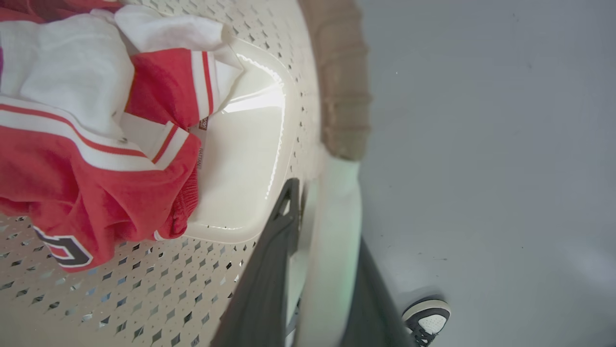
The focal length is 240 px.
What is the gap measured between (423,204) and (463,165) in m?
0.081

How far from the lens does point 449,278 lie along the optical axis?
421 mm

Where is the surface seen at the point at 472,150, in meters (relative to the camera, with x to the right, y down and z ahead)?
(0.244, -0.031, 0.346)

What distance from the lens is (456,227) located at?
0.384 meters

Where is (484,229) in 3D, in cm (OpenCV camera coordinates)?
(29.3, 9.6, 38.3)

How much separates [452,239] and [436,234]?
29mm

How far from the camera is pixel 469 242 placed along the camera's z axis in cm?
39.3

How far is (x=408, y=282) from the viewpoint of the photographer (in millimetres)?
430

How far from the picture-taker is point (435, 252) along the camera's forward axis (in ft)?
1.323

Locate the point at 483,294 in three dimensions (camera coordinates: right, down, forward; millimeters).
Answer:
(333, 231, 433)

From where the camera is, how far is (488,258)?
1.317ft

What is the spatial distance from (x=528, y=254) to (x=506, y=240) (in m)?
0.061

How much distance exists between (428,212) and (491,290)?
22.4cm

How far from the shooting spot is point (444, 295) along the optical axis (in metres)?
0.434

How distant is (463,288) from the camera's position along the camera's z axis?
0.428 m

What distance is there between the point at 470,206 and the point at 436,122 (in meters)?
0.152

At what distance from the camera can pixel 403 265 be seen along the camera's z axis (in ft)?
1.369
